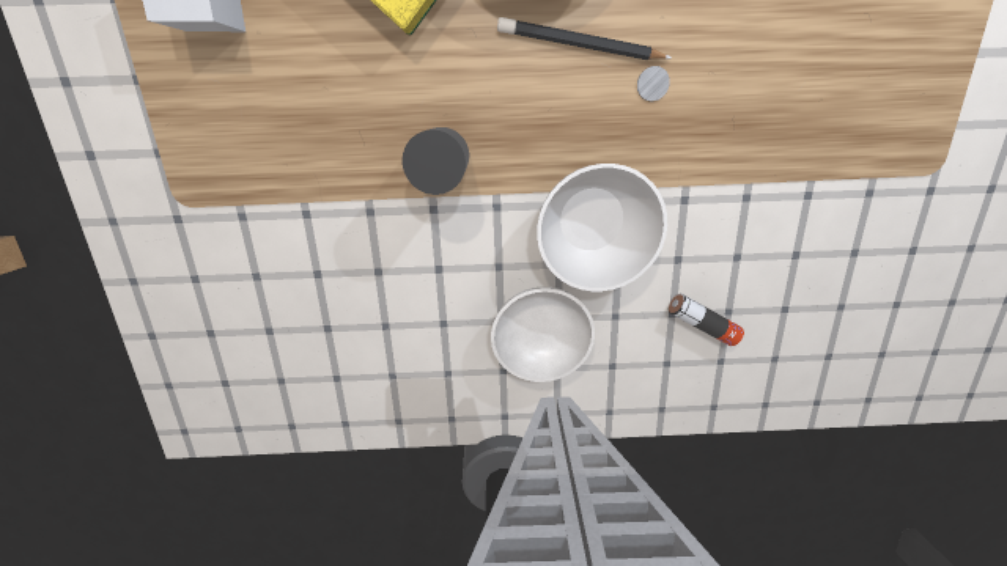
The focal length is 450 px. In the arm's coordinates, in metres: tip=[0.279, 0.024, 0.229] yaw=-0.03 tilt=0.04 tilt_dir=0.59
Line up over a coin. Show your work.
Coin: at (653, 84)
Where the gripper would land: (509, 208)
Offset right in the image ≈ 0.116 m
Offset up in the image ≈ 0.093 m
Image right, in the arm's axes = (cos(yaw), sin(yaw)) = (cos(-0.03), sin(-0.03)) = (1.000, -0.030)
Image up, in the arm's axes = (-sin(yaw), cos(yaw)) = (0.030, 1.000)
Move = offset right × image right + offset up × image up = 0.116 × (1.000, -0.030) + 0.093 × (0.030, 1.000) = (0.119, 0.090) m
Goal = tip + move = (0.279, 0.024) + (0.119, 0.090) = (0.398, 0.114) m
Length of the move = √(0.119² + 0.090²) = 0.149 m
Already lined up (within 0.02 m)? 0.149 ≥ 0.02, so no
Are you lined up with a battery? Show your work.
Battery: at (705, 319)
Where the gripper would land: (509, 208)
Offset right in the image ≈ 0.171 m
Offset up in the image ≈ -0.106 m
Image right, in the arm's axes = (cos(yaw), sin(yaw)) = (cos(-0.03), sin(-0.03)) = (1.000, -0.030)
Image up, in the arm's axes = (-sin(yaw), cos(yaw)) = (0.030, 1.000)
Move = offset right × image right + offset up × image up = 0.171 × (1.000, -0.030) + (-0.106) × (0.030, 1.000) = (0.168, -0.111) m
Goal = tip + move = (0.279, 0.024) + (0.168, -0.111) = (0.447, -0.087) m
Length of the move = √(0.168² + (-0.111)²) = 0.201 m
Lined up (within 0.02 m)? 0.201 ≥ 0.02, so no
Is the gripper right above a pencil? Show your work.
Pencil: at (578, 40)
Where the gripper would land: (509, 208)
Offset right in the image ≈ 0.055 m
Offset up in the image ≈ 0.125 m
Image right, in the arm's axes = (cos(yaw), sin(yaw)) = (cos(-0.03), sin(-0.03)) = (1.000, -0.030)
Image up, in the arm's axes = (-sin(yaw), cos(yaw)) = (0.030, 1.000)
Move = offset right × image right + offset up × image up = 0.055 × (1.000, -0.030) + 0.125 × (0.030, 1.000) = (0.059, 0.123) m
Goal = tip + move = (0.279, 0.024) + (0.059, 0.123) = (0.338, 0.147) m
Length of the move = √(0.059² + 0.123²) = 0.136 m
Lined up (within 0.02 m)? 0.136 ≥ 0.02, so no
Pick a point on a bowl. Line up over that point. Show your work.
Bowl: at (601, 227)
Where the gripper would land: (509, 208)
Offset right in the image ≈ 0.079 m
Offset up in the image ≈ -0.020 m
Image right, in the arm's axes = (cos(yaw), sin(yaw)) = (cos(-0.03), sin(-0.03)) = (1.000, -0.030)
Image up, in the arm's axes = (-sin(yaw), cos(yaw)) = (0.030, 1.000)
Move = offset right × image right + offset up × image up = 0.079 × (1.000, -0.030) + (-0.020) × (0.030, 1.000) = (0.078, -0.022) m
Goal = tip + move = (0.279, 0.024) + (0.078, -0.022) = (0.357, 0.002) m
Length of the move = √(0.078² + (-0.022)²) = 0.081 m
Already lined up (within 0.02 m)? 0.081 ≥ 0.02, so no
